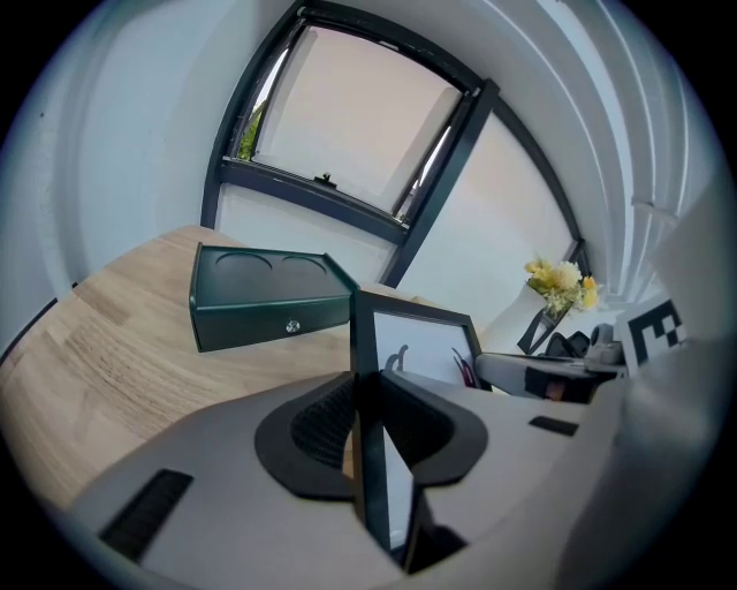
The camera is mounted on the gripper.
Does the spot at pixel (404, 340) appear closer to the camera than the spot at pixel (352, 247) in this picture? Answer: yep
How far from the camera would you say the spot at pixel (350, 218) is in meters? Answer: From where the picture was taken, the spot at pixel (350, 218) is about 0.680 metres away.
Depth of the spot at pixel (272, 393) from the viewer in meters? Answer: The spot at pixel (272, 393) has a depth from the camera of 0.077 metres.
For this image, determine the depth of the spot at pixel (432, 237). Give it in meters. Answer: From where the picture was taken, the spot at pixel (432, 237) is about 0.820 metres away.
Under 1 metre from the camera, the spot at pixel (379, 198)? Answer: yep
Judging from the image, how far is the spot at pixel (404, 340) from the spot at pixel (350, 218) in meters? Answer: Taking depth into account, the spot at pixel (404, 340) and the spot at pixel (350, 218) are 0.647 metres apart.
